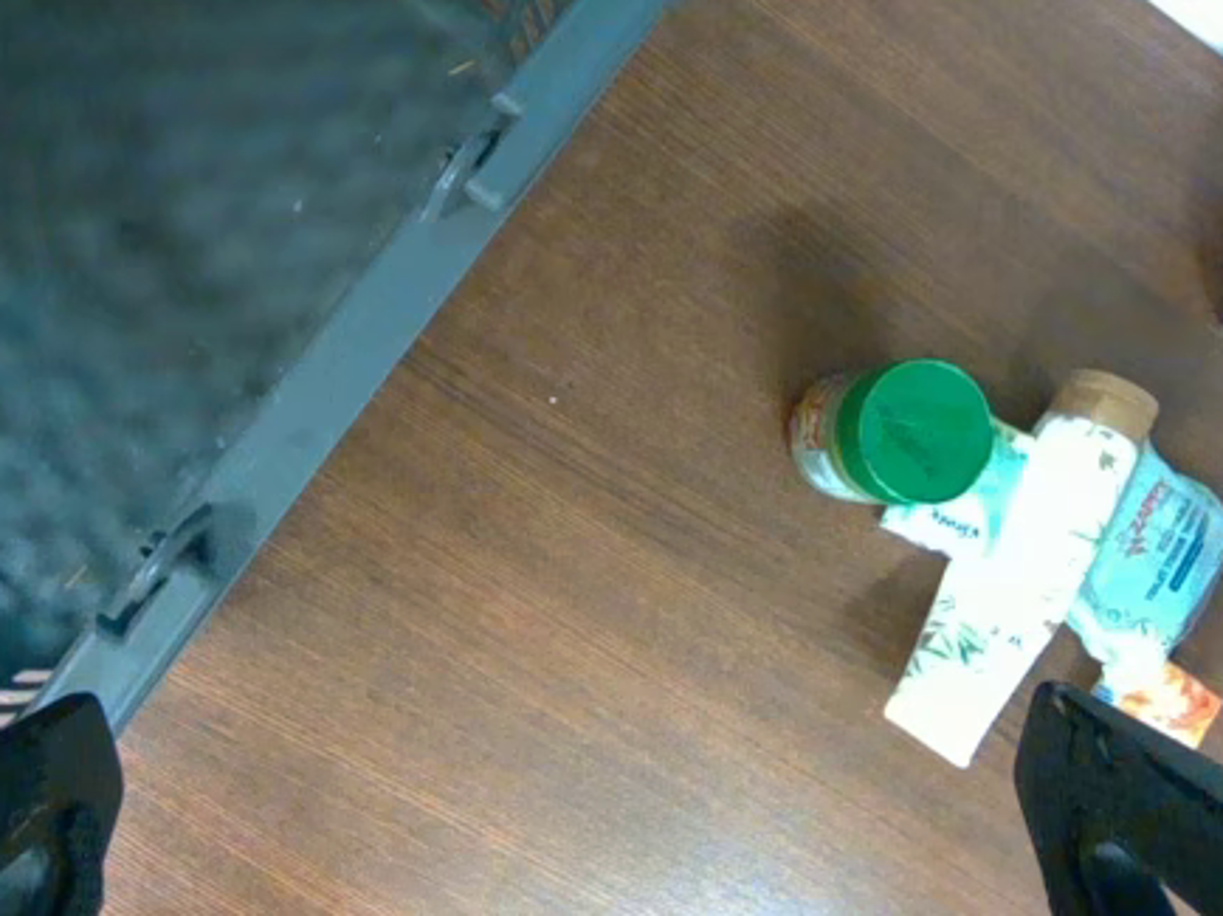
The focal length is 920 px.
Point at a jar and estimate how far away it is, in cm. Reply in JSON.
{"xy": [894, 432], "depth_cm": 40.5}
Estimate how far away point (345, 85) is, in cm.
42.9
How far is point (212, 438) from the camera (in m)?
0.412
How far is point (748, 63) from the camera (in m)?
0.492
